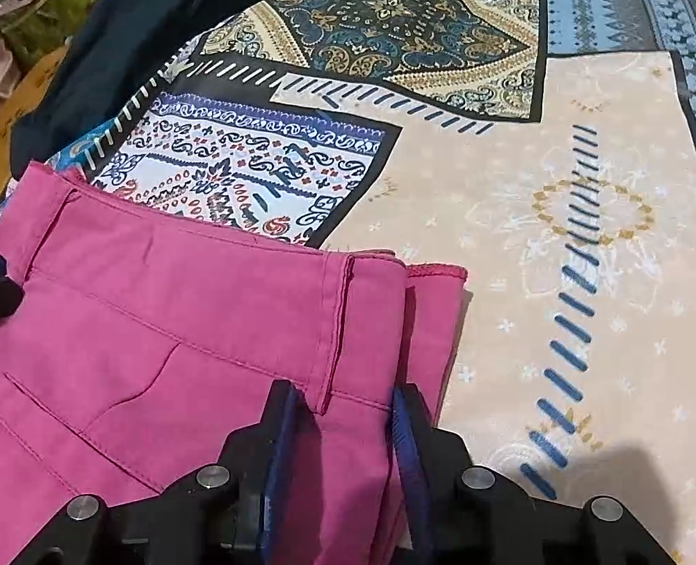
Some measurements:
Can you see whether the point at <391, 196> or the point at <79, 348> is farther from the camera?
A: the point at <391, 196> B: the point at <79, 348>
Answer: A
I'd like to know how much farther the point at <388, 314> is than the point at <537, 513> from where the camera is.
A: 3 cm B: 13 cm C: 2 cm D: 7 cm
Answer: D
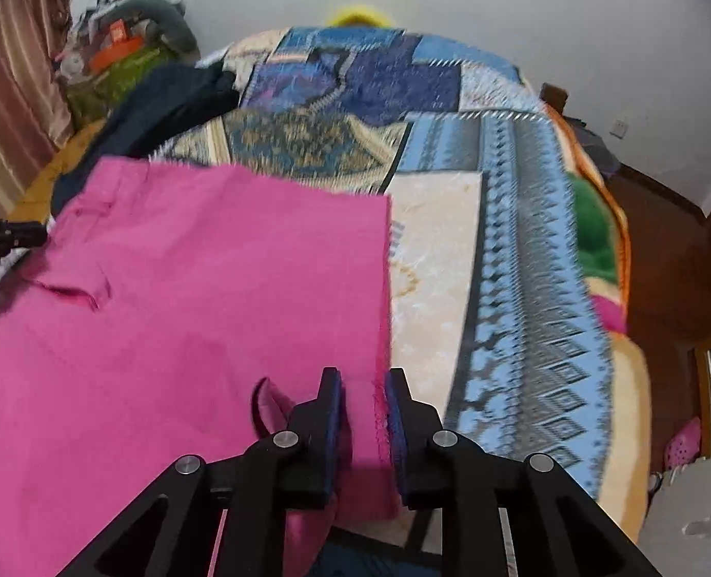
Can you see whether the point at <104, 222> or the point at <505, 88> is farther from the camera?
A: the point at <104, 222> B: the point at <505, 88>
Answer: B
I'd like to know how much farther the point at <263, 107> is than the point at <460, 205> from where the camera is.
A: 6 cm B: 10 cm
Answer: B
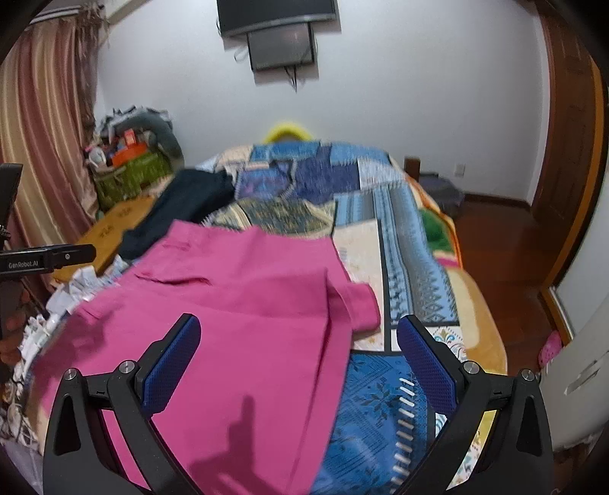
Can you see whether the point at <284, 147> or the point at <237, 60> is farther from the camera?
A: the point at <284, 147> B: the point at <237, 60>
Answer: B
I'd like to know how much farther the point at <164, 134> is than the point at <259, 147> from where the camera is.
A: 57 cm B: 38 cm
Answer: A
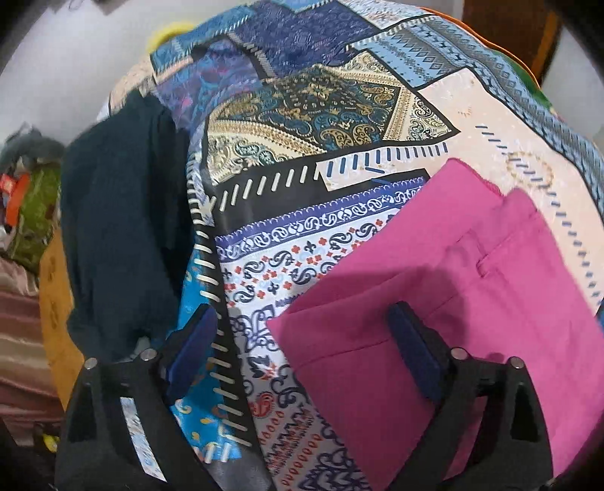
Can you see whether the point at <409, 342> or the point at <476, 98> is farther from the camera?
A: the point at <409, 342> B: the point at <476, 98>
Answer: B
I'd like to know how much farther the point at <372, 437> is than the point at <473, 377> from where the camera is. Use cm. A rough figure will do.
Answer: 3 cm.
